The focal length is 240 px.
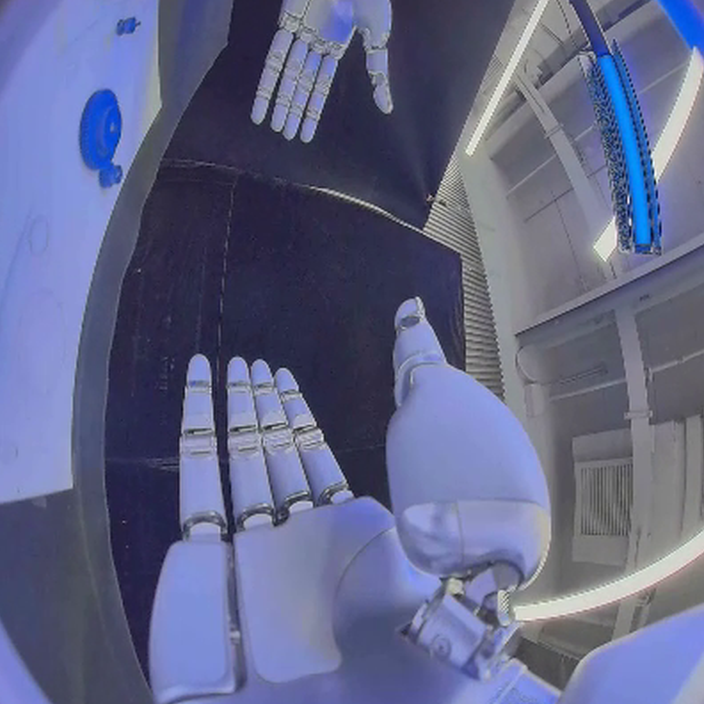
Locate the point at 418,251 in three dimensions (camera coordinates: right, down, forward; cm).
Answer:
(30.2, -36.8, 103.7)

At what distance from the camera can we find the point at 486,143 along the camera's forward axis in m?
2.078

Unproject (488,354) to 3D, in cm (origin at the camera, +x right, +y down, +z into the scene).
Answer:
(88.4, 1.1, 141.6)

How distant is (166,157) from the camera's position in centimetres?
51.7

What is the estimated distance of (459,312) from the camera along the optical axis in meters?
1.132

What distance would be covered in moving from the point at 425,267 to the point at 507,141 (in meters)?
2.142

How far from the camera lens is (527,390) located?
5.003 ft

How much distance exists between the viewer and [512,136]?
5.857 feet

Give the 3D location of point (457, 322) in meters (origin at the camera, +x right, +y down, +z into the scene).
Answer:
(0.520, -0.117, 1.112)

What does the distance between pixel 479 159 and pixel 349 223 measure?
206.3cm

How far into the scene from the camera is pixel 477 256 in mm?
1559

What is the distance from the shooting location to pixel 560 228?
5.441ft

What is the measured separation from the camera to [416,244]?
3.412ft

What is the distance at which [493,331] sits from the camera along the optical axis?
149.9 cm

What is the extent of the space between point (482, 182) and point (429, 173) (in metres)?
1.441
